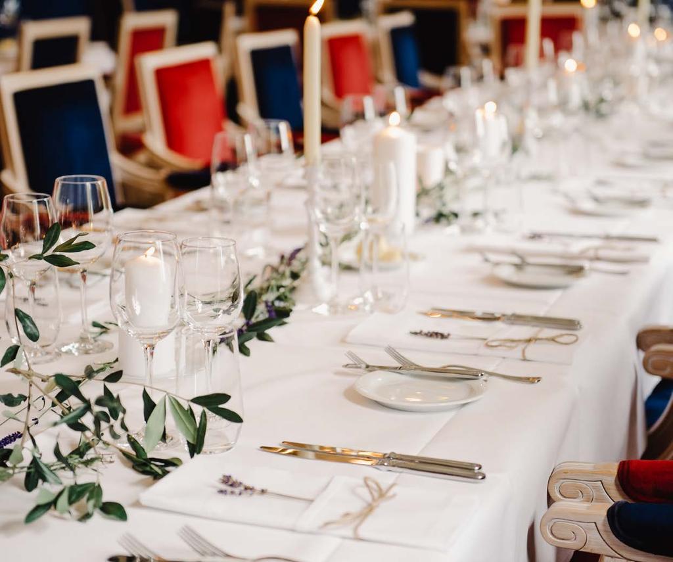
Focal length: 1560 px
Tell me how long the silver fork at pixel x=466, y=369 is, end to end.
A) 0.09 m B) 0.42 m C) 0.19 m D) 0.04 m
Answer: C) 0.19 m
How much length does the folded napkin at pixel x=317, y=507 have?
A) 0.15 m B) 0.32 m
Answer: B) 0.32 m
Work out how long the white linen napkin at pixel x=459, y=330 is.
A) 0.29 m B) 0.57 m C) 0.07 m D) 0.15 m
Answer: A) 0.29 m
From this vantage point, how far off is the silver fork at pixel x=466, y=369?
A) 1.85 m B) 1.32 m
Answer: A) 1.85 m
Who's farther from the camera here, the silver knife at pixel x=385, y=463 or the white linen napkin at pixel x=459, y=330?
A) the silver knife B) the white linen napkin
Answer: B) the white linen napkin
